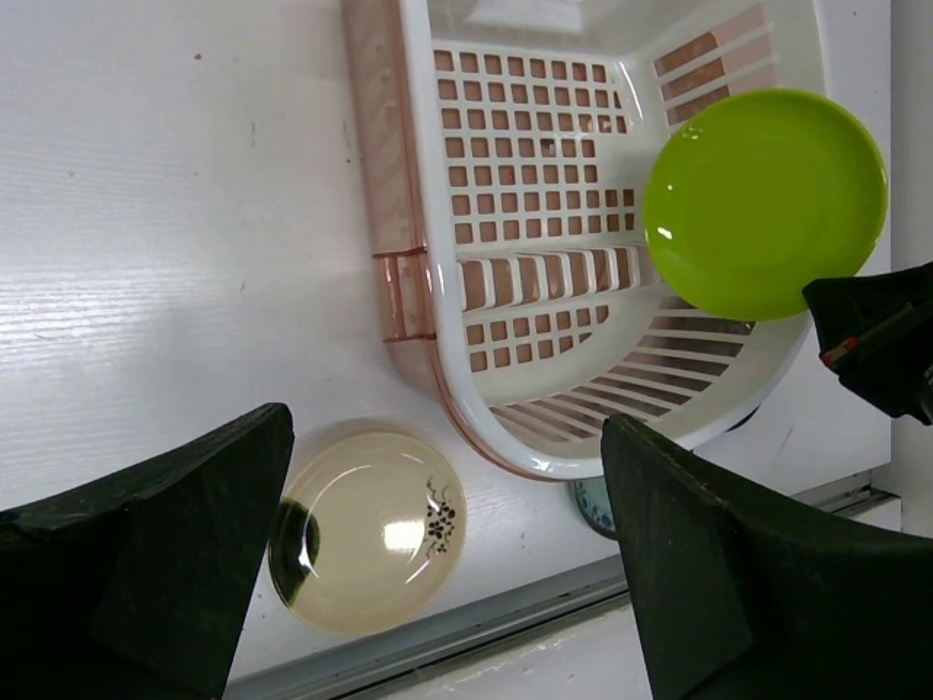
Q: To reach the lime-green plate @ (766, 197), does the dish rack @ (516, 120) need to go left or right, judging by the image?
A. right
B. left
A: A
Q: If the lime-green plate @ (766, 197) were picked up and set down at the tan plate @ (371, 521), which way would it have moved across the image: left or right?
A. left
B. right
A: A
Q: To land on the tan plate @ (371, 521), should the dish rack @ (516, 120) move up or down on screen?
A. up
B. down
A: B
Q: Which way, up or down in the image, would the lime-green plate @ (766, 197) have to slide to end up at the tan plate @ (371, 521)?
A. down
B. up
A: A
Q: If the gripper were moved 20 cm forward, would its fingertips pass beyond the dish rack @ (516, 120)?
A. Yes
B. No
A: B
